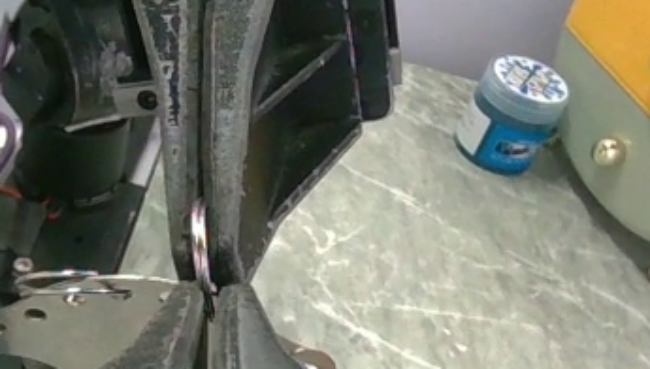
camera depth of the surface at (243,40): 6 inches
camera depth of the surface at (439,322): 20 inches
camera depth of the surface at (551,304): 22 inches
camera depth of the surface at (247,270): 6 inches
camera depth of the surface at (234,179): 6 inches
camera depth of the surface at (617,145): 24 inches
